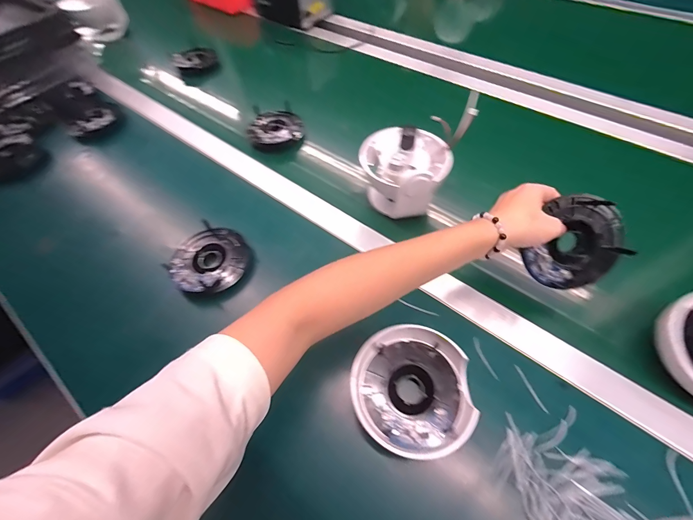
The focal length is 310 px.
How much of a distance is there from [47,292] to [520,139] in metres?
1.052

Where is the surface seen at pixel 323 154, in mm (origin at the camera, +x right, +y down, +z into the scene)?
(-39, -184, 544)

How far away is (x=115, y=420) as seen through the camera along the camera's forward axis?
0.170m

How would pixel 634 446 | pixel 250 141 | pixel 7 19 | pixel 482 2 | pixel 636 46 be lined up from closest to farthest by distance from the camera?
1. pixel 634 446
2. pixel 250 141
3. pixel 7 19
4. pixel 636 46
5. pixel 482 2

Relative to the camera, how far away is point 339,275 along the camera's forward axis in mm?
265

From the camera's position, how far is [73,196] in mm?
506

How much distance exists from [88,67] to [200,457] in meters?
0.919

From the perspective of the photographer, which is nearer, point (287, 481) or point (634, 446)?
point (634, 446)

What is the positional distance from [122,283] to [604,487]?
74.3 centimetres

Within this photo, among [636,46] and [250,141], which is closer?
[250,141]

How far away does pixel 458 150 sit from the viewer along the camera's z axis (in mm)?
873

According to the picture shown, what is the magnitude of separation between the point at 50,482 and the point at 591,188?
979 millimetres

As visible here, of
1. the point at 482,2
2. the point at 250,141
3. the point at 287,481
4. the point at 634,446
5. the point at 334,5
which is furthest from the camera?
the point at 334,5

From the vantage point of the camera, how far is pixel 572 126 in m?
0.737

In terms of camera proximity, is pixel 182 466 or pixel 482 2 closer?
pixel 182 466

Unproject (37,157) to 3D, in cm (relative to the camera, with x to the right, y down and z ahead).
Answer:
(-53.6, -17.8, 54.1)

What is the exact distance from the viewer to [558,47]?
908mm

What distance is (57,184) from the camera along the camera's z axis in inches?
20.19

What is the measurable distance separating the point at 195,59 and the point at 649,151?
1.007 meters

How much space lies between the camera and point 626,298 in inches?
28.41

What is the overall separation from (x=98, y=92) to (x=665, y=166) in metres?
1.178

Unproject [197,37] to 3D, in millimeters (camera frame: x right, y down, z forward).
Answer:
(-491, -732, 1028)

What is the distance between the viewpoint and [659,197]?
65.2 cm
